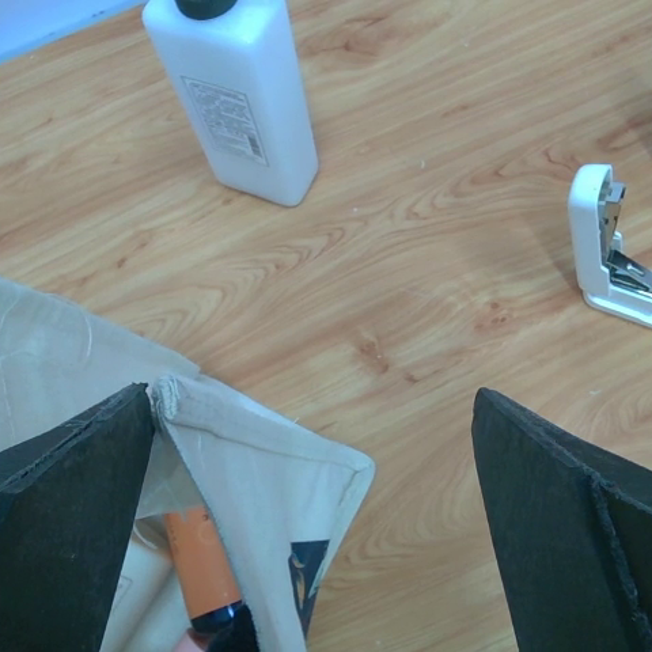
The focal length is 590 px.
Question: Where does the orange tube located at <198, 550> sit, left or right, with respect to the gripper?
[A] left [B] right
Answer: [A] left

Question: Along the approach direction, how far must the gripper still advance to reach the orange tube located at <198, 550>?
[A] 3.0 cm [B] 2.0 cm [C] 6.8 cm [D] 4.5 cm
Answer: [A] 3.0 cm

